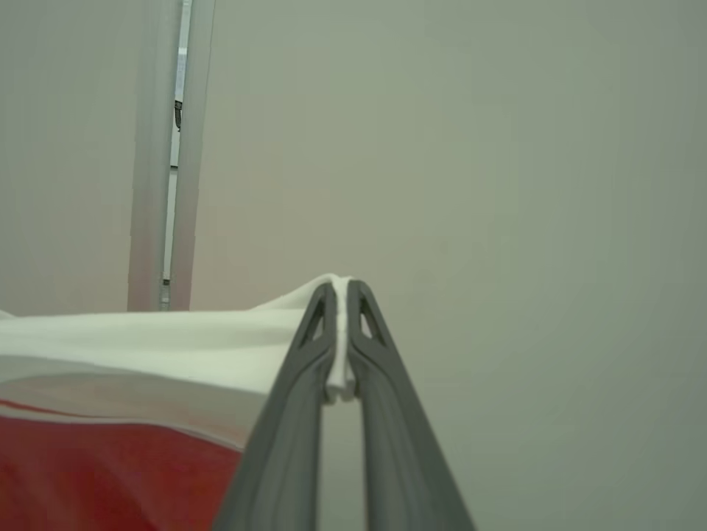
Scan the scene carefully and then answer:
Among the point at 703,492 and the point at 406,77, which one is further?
the point at 703,492

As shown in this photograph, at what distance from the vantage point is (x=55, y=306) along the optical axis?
44.1 centimetres

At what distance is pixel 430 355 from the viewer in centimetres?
46.8

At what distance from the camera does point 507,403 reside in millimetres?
476

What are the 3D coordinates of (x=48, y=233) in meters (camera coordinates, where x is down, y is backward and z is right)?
(-0.040, -0.430, -0.384)

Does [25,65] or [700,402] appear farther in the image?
[700,402]

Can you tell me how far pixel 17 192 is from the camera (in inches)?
16.62

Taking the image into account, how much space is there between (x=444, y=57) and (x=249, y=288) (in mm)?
365

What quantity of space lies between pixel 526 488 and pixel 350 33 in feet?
2.010

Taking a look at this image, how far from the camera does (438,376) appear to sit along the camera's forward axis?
0.470 m

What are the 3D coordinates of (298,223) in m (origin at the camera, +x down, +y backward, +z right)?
(-0.051, -0.447, -0.067)

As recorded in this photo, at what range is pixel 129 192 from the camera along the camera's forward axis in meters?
0.429

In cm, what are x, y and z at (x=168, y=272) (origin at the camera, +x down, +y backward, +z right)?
(0.9, -44.8, -23.4)

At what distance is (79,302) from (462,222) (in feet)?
1.617

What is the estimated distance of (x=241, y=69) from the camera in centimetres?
42.3

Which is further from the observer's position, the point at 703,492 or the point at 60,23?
the point at 703,492

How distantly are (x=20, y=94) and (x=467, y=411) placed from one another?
684 millimetres

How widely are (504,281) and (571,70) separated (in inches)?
10.28

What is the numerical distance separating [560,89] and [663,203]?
0.617 feet

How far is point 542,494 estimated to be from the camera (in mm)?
487

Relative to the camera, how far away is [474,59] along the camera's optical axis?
43.6 cm
